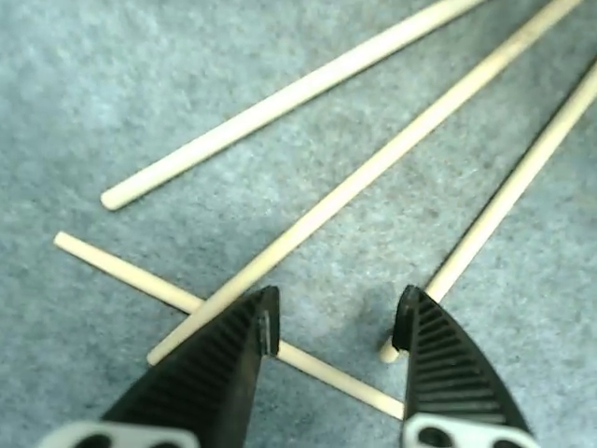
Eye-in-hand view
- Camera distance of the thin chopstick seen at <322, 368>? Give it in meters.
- 0.149 meters
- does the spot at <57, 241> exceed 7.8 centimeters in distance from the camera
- yes
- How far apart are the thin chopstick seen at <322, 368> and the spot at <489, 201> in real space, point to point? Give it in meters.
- 0.080 meters
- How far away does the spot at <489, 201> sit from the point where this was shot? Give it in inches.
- 5.4 inches
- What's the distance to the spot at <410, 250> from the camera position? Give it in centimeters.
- 14.0 centimeters
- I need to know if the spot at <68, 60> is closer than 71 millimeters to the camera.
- no
